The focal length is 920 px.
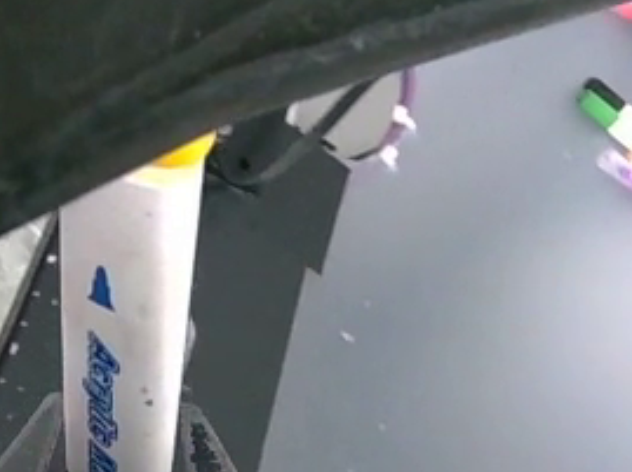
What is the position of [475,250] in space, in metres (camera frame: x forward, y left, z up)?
(0.516, -0.084, -0.009)

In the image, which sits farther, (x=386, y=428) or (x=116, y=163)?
(x=386, y=428)

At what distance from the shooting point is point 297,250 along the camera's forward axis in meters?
0.432

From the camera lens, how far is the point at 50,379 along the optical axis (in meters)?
0.333

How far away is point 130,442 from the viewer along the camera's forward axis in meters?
0.103

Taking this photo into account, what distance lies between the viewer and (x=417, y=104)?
530 mm

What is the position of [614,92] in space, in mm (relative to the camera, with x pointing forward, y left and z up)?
(643, -190, 91)

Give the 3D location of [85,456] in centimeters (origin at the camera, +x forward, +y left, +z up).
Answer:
(10.4, 2.7, -2.6)

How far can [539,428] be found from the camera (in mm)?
497

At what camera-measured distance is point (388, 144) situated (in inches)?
19.61

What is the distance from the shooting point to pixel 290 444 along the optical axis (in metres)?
0.391

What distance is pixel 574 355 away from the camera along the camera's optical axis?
53.8cm

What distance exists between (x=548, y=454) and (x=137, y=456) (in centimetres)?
42.5

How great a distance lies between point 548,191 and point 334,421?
9.34 inches

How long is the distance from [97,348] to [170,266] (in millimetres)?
13

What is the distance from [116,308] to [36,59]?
0.055 metres

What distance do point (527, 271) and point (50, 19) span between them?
0.515 metres

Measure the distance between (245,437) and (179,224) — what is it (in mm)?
297

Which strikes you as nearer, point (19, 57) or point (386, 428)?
point (19, 57)

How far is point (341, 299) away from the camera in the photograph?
1.445 ft
